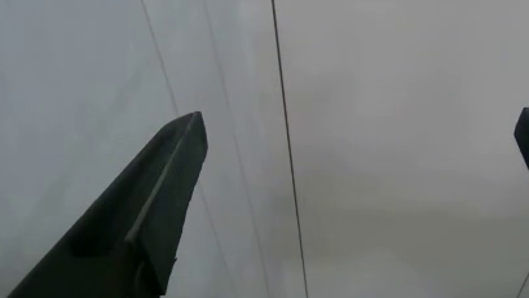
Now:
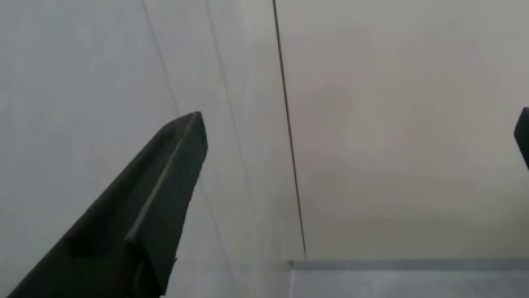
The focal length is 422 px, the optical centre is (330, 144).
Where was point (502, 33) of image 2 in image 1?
[472, 147]
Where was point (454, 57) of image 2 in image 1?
[434, 163]
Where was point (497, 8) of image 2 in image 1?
[467, 131]
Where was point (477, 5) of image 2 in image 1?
[451, 129]
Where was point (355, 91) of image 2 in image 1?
[352, 187]
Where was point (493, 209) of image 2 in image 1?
[471, 269]
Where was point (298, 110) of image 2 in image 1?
[305, 200]
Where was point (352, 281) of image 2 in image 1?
out of view
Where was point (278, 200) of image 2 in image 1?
[287, 263]
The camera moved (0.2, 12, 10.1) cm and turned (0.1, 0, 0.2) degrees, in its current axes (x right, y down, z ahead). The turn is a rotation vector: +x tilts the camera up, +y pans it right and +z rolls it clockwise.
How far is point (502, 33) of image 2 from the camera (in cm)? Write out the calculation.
Match in image 1: (472, 147)
Lens distortion: small
Corrected for the turn = (472, 147) rotated by (-0.1, 0, -0.2) degrees = (472, 147)
Shift in y = 147 - 33 = 114 px
Pixels from centre = 147 - 144 = 3 px
Depth = (focal length × move down - pixels from centre × move ahead) / shift = (422 × 12 - 3 × 10.1) / 114 = (5064 - 30.3) / 114 = 5033.7 / 114 = 44.2 cm
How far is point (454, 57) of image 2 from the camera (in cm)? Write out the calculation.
Match in image 1: (434, 163)
Lens distortion: small
Corrected for the turn = (434, 163) rotated by (-0.1, 0, -0.2) degrees = (434, 163)
Shift in y = 163 - 57 = 106 px
Pixels from centre = 163 - 144 = 19 px
Depth = (focal length × move down - pixels from centre × move ahead) / shift = (422 × 12 - 19 × 10.1) / 106 = (5064 - 191.9) / 106 = 4872.1 / 106 = 46.0 cm
